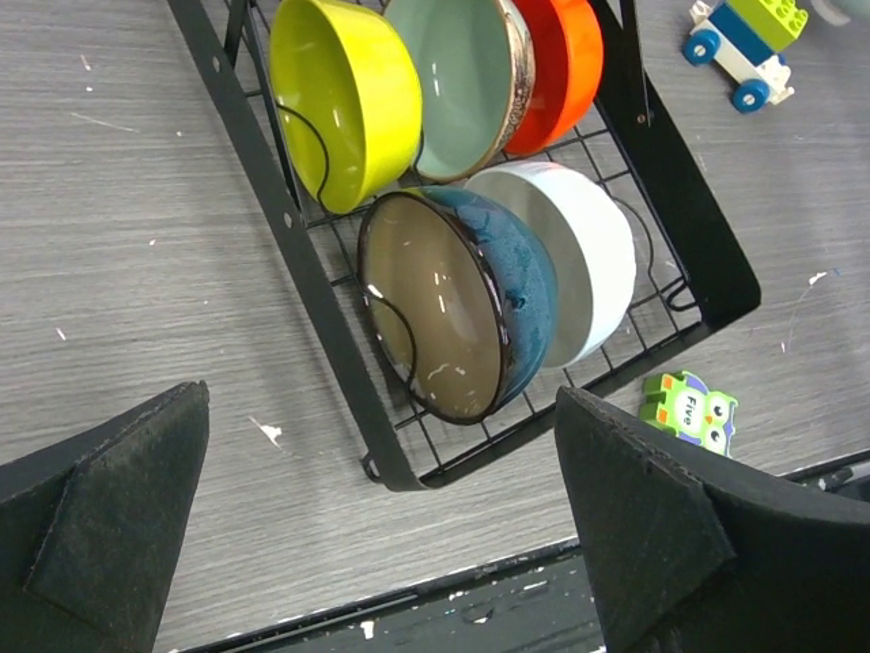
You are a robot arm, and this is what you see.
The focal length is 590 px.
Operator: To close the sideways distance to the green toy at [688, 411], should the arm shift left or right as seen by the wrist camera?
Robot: right
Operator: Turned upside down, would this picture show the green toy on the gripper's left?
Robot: yes
